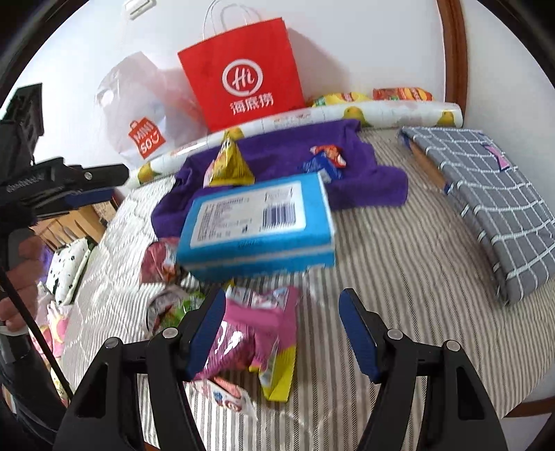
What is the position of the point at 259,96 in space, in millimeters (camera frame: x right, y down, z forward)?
(-46, -293, 380)

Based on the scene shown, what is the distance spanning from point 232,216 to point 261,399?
0.570 feet

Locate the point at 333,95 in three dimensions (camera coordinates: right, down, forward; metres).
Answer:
(0.126, -0.336, 0.422)

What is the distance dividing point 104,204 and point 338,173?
906 millimetres

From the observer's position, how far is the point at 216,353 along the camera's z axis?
0.419 ft

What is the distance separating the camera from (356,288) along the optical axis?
191mm

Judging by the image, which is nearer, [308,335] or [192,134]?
[308,335]

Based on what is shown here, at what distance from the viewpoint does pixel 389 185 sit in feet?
0.758

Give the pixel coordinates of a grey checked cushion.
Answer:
(486, 201)

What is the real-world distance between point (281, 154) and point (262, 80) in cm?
17.3

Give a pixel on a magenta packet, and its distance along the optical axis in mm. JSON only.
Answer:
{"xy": [257, 330], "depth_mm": 134}

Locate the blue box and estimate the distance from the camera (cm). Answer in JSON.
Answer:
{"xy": [257, 226], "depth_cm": 19.1}

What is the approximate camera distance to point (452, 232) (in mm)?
197

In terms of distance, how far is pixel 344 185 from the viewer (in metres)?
0.238

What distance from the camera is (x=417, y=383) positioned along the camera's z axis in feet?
0.393

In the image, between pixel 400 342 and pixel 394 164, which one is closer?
pixel 400 342

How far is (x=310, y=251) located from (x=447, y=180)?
222mm

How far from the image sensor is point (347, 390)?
0.135 metres

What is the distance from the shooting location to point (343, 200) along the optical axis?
0.250 meters

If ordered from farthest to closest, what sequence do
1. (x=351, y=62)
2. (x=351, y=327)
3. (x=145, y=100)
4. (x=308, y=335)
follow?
(x=351, y=62), (x=145, y=100), (x=308, y=335), (x=351, y=327)
